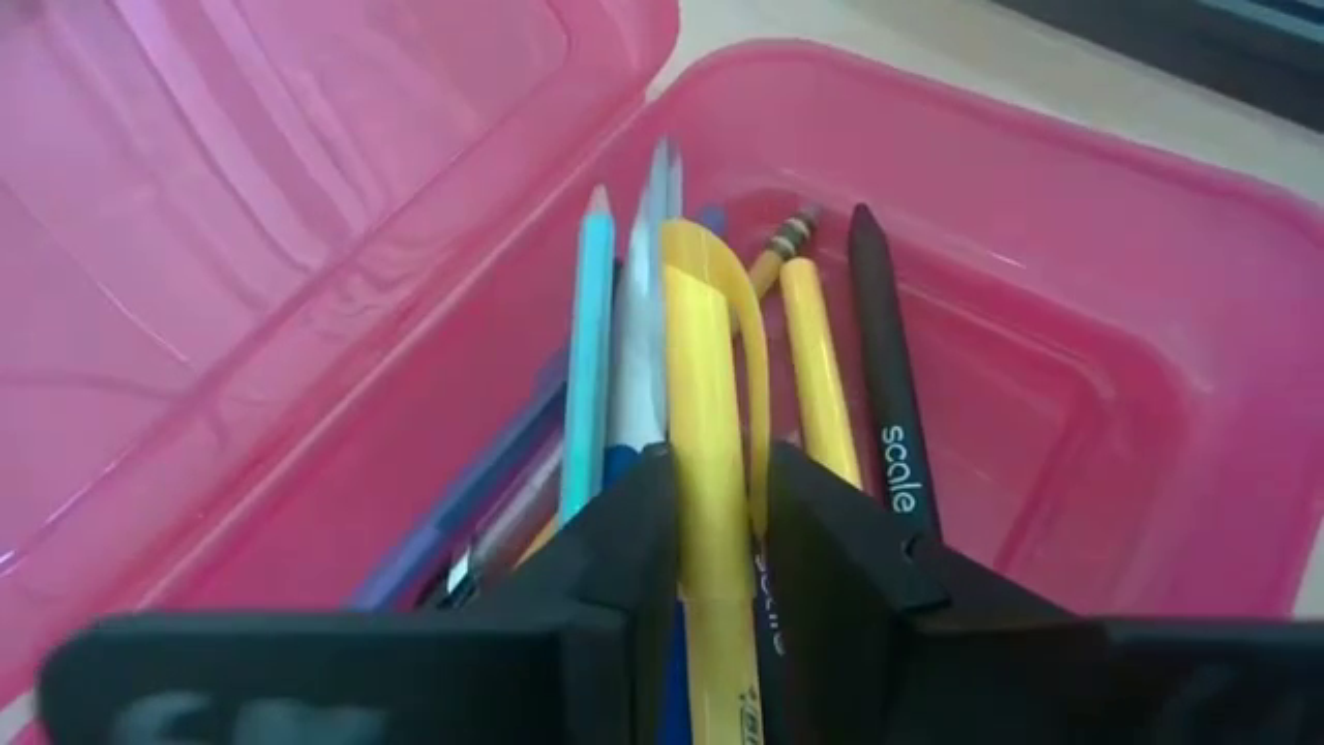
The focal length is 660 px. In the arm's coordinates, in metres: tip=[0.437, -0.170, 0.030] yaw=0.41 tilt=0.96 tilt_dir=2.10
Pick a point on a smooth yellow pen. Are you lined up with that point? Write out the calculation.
Smooth yellow pen: at (712, 394)
Spot straight below the gripper: (725, 481)
Error right in the image ≈ 0.000 m
Error up in the image ≈ 0.008 m
Image right, in the arm's axes = (cos(yaw), sin(yaw)) = (cos(0.41), sin(0.41)) = (0.917, 0.399)
Image up, in the arm's axes = (-sin(yaw), cos(yaw)) = (-0.399, 0.917)
Move = error right × image right + error up × image up = 0.000 × (0.917, 0.399) + 0.008 × (-0.399, 0.917) = (-0.003, 0.007) m
Goal = tip + move = (0.437, -0.170) + (-0.003, 0.007) = (0.434, -0.163) m
Distance to move = √((-0.003)² + 0.007²) = 0.008 m
Lined up (within 0.02 m)? 0.008 < 0.02, so yes
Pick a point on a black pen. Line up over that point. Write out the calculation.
Black pen: at (890, 414)
Spot straight below the gripper: (725, 481)
Error right in the image ≈ 0.033 m
Error up in the image ≈ 0.023 m
Image right, in the arm's axes = (cos(yaw), sin(yaw)) = (cos(0.41), sin(0.41)) = (0.917, 0.399)
Image up, in the arm's axes = (-sin(yaw), cos(yaw)) = (-0.399, 0.917)
Move = error right × image right + error up × image up = 0.033 × (0.917, 0.399) + 0.023 × (-0.399, 0.917) = (0.021, 0.034) m
Goal = tip + move = (0.437, -0.170) + (0.021, 0.034) = (0.458, -0.136) m
Distance to move = √(0.021² + 0.034²) = 0.040 m
Already lined up (within 0.02 m)? 0.040 ≥ 0.02, so no
